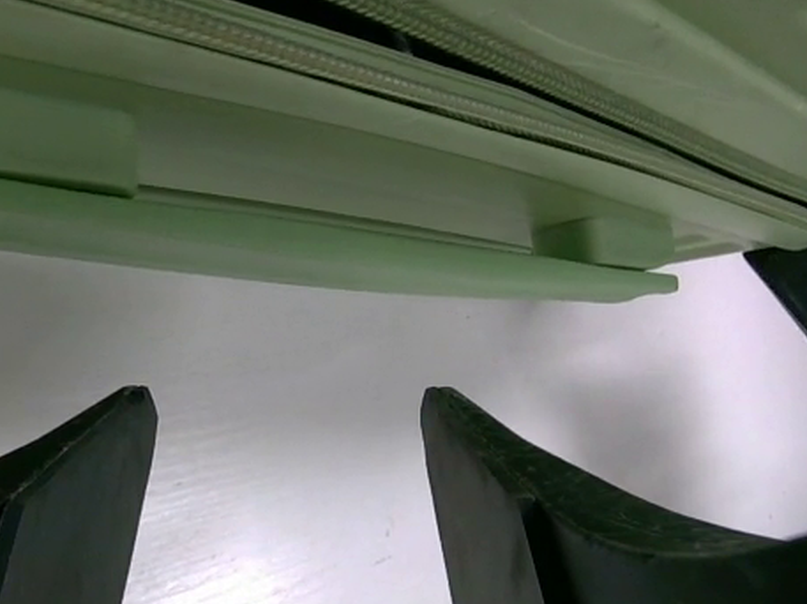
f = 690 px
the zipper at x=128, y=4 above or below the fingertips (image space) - Above.
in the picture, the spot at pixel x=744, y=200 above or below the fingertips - Above.
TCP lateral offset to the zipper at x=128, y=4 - Left: 1.9 centimeters.
